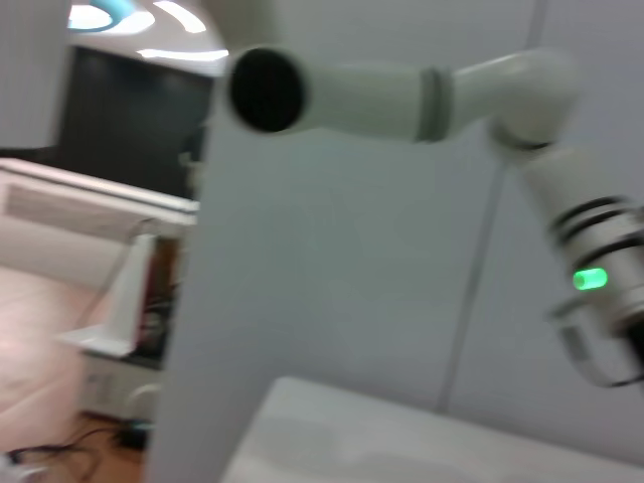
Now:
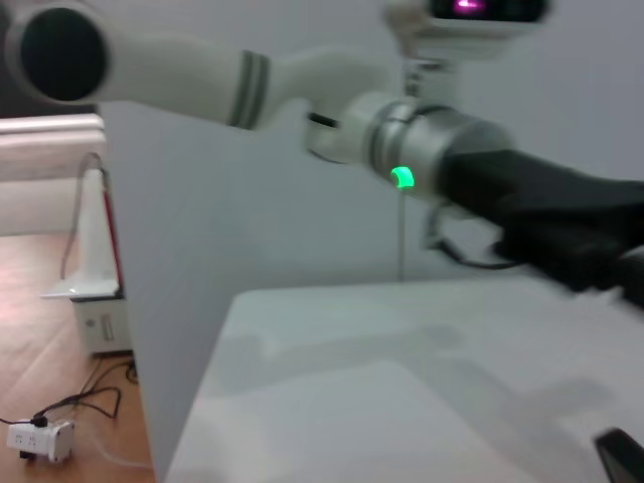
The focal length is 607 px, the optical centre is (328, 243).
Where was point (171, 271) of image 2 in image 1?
[222, 335]
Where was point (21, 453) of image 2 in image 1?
out of view
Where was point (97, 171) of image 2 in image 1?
[153, 237]
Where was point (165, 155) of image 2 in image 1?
[256, 227]
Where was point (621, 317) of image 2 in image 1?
out of view
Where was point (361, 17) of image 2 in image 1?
[472, 159]
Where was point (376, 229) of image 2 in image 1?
[430, 355]
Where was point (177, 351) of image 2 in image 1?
[198, 418]
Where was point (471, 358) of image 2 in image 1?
out of view
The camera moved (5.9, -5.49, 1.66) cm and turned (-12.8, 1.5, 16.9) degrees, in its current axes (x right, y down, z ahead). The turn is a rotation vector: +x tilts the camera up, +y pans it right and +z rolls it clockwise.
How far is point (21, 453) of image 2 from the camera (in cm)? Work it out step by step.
Match in image 1: out of view, so can't triangulate
Depth by eye: about 141.8 cm
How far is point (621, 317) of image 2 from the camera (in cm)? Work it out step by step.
Match in image 1: out of view, so can't triangulate
Depth by eye: about 65.4 cm
